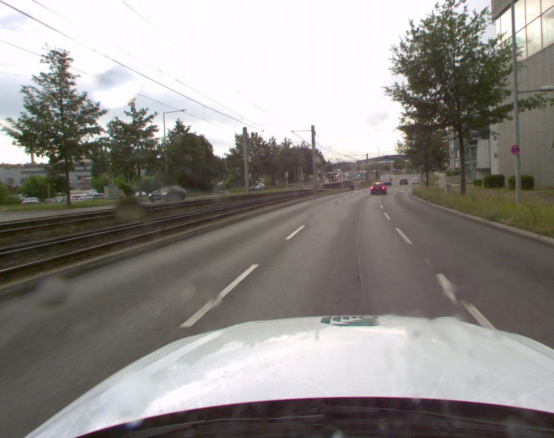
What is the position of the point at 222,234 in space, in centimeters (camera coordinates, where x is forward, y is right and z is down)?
(1131, -152, 42)

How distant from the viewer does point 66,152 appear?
3215cm

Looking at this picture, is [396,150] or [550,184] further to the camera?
[396,150]

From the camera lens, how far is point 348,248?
8.28 meters

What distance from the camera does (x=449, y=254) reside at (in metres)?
6.96

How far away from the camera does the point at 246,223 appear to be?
14.1m

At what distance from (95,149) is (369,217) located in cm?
2856

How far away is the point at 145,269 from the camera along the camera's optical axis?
281 inches

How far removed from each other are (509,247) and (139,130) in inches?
1664

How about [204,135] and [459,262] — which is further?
[204,135]

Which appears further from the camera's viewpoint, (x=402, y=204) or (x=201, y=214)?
(x=402, y=204)

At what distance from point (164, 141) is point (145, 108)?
8020 millimetres

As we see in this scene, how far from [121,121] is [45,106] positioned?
10.4 meters

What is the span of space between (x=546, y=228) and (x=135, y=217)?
1533 centimetres

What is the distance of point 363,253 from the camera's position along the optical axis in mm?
7464

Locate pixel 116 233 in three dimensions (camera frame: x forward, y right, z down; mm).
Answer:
(13074, -5080, 388)

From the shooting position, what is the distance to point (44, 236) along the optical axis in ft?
38.9

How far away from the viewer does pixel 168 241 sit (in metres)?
9.94

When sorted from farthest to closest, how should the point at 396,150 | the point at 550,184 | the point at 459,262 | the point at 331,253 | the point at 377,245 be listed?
the point at 396,150 → the point at 550,184 → the point at 377,245 → the point at 331,253 → the point at 459,262

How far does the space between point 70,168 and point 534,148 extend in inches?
1648

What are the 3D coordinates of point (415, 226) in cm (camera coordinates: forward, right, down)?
(1146, 472, 30)

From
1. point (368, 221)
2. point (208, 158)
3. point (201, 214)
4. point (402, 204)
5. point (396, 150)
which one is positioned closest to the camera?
point (368, 221)

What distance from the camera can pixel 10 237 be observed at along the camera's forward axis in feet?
38.1
